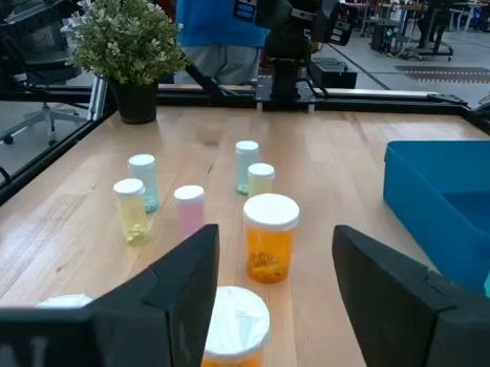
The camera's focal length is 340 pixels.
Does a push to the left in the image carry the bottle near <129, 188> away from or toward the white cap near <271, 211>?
Away from

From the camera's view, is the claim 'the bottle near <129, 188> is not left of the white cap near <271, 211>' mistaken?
Yes

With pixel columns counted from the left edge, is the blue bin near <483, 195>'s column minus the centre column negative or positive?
Positive

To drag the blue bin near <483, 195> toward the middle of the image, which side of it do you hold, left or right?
Left

